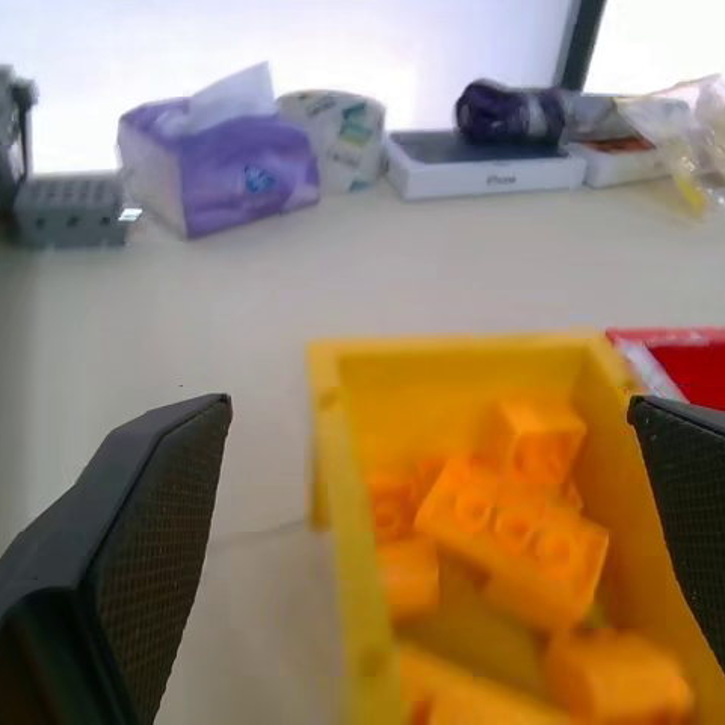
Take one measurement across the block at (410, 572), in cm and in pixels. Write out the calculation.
Physical size ≈ 2.6 cm
Edges: (404, 539), (419, 615)
Apparent size = √((419 − 404)² + (615 − 539)²) = 77 px
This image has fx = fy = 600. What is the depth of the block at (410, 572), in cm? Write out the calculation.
Distance = focal length × physical size ÷ apparent size = 600 × 2.6 ÷ 77 = 20.3 cm
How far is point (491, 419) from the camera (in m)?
0.238
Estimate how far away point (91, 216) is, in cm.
39.0
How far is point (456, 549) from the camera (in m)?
0.210
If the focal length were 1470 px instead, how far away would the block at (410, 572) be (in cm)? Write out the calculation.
Distance = focal length × physical size ÷ apparent size = 1470 × 2.6 ÷ 77 = 49.6 cm
